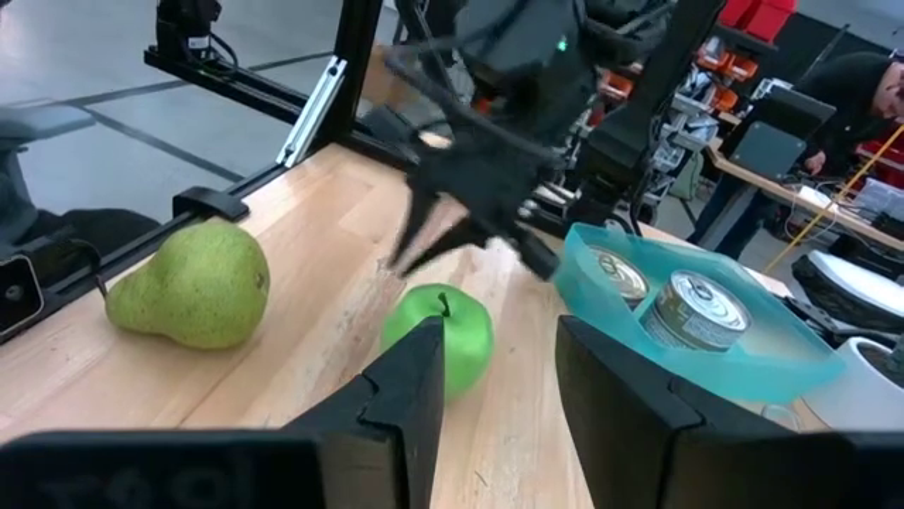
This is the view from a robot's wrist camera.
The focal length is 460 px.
[request] To move the apple onto the spot of the pear by the shortest path, which way does it go in the image, right or left?
[reply] Left
[request] With image x growing to the right, if the target is the pear and the gripper is at the apple, is the error (target x minus gripper x) positive or negative?
[reply] Negative
